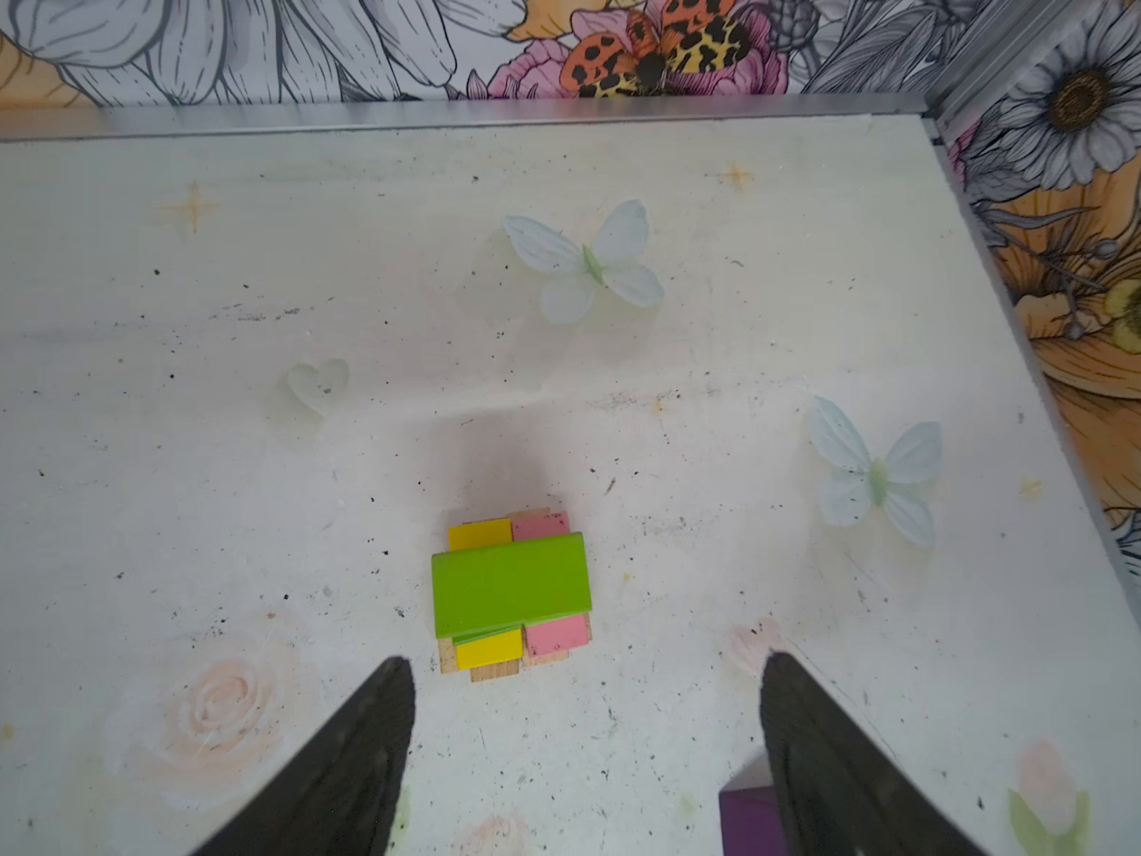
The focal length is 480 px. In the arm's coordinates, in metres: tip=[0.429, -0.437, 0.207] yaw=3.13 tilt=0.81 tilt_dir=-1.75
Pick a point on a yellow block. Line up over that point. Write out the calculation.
Yellow block: at (510, 649)
Spot straight below the gripper: (533, 631)
Gap right in the picture ≈ -0.010 m
Gap up in the picture ≈ -0.007 m
Picture right, in the arm's axes = (cos(yaw), sin(yaw)) = (cos(3.13), sin(3.13)) = (-1.000, 0.012)
Picture up, in the arm's axes = (-sin(yaw), cos(yaw)) = (-0.012, -1.000)
Move = gap right × picture right + gap up × picture up = -0.010 × (-1.000, 0.012) + (-0.007) × (-0.012, -1.000) = (0.010, 0.007) m
Target = tip + move = (0.429, -0.437) + (0.010, 0.007) = (0.439, -0.430) m
Length of the move = √(0.010² + 0.007²) = 0.012 m
Lined up already (within 0.02 m)? 0.012 < 0.02, so yes
